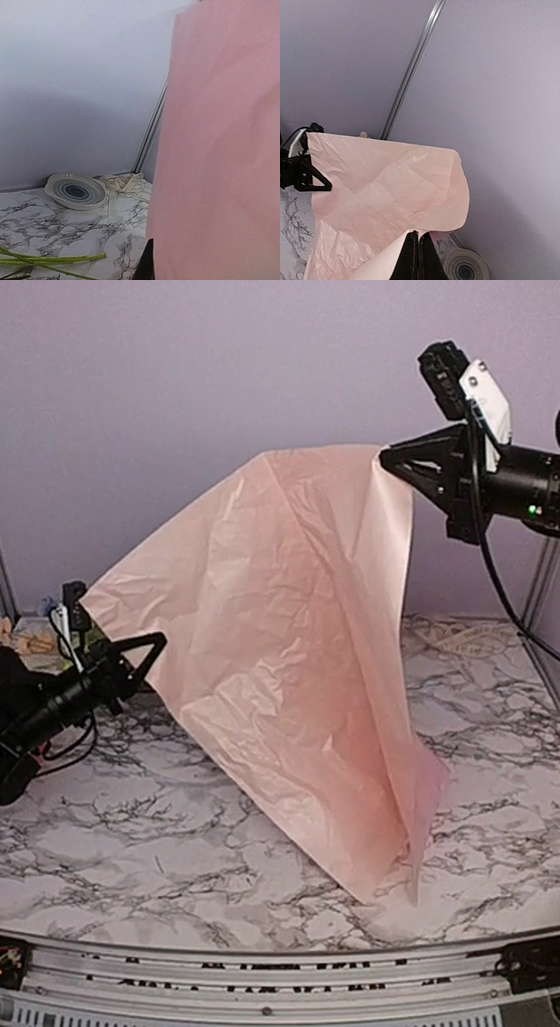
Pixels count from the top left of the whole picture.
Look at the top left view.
What is the distance between the camera and the stems at x=37, y=258 in cm? Leave out the unit.
28.6
Which is at less depth: the ribbon at x=125, y=183 or the plate at x=76, y=190?
plate
distance from camera to point x=40, y=143 in cm? Leave out the unit.
52.2
point x=114, y=162 further than 200 centimetres from cam
Return a boolean.
false
